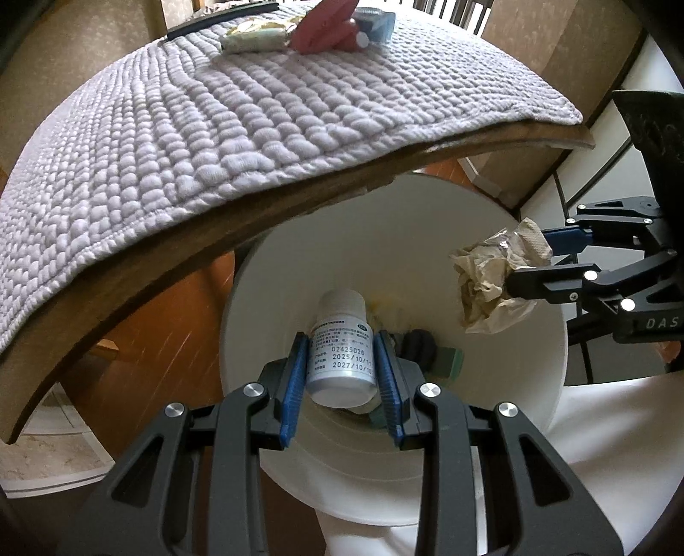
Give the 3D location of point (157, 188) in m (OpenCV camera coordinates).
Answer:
(-0.068, -0.034, 0.077)

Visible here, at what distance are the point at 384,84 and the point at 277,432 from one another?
15.8 cm

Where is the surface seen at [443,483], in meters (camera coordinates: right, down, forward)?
(0.022, 0.044, 0.041)

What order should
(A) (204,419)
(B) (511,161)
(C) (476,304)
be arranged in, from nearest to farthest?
(A) (204,419), (C) (476,304), (B) (511,161)

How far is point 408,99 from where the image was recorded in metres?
0.109

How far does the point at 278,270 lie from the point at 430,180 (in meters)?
0.138

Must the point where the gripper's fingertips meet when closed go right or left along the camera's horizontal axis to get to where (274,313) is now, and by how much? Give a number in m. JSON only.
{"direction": "left", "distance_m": 0.044}

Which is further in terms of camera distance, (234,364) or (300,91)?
(234,364)

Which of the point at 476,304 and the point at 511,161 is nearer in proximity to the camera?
the point at 476,304

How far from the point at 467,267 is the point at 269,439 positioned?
0.117m

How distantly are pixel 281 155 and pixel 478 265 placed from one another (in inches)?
4.07

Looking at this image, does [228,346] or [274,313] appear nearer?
[228,346]

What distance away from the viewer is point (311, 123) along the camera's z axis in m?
0.092

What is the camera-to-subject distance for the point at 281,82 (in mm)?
107

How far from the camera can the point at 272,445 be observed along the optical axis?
6.2 cm

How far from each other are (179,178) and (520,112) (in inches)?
7.96

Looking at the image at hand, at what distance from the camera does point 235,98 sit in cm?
9.9

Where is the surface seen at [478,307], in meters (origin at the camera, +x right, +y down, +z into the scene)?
(0.073, 0.014, 0.125)

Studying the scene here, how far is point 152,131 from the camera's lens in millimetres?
90

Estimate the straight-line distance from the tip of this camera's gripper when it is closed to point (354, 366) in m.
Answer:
0.039

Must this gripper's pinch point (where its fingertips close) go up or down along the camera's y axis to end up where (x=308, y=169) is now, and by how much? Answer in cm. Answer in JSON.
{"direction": "up", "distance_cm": 7.2}

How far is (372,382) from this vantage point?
0.296ft

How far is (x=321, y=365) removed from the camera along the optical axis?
0.310 ft

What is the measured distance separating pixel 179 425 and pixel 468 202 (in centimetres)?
24.1

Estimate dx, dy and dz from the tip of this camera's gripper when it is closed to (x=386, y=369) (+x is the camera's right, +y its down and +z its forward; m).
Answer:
(0.016, -0.004, -0.043)

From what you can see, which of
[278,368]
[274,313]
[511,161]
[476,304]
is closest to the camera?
[278,368]

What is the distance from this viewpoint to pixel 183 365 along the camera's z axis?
75.2 cm
